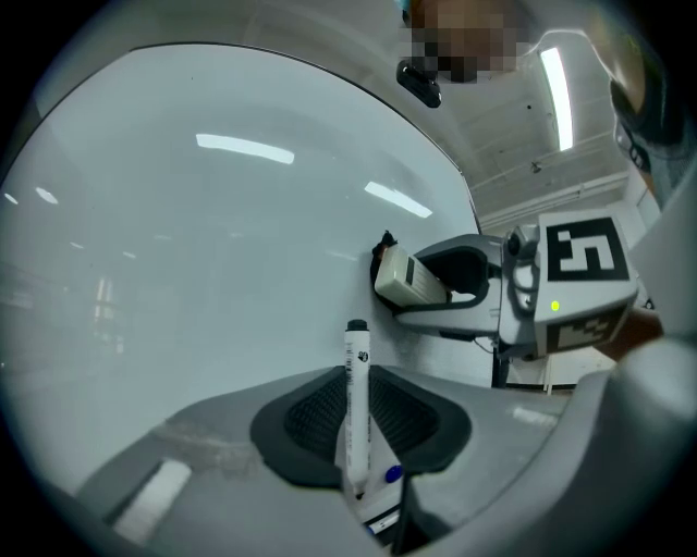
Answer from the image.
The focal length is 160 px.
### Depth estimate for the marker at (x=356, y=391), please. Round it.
10 centimetres

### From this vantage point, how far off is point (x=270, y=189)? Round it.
12 centimetres

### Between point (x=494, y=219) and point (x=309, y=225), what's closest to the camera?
Point (x=309, y=225)

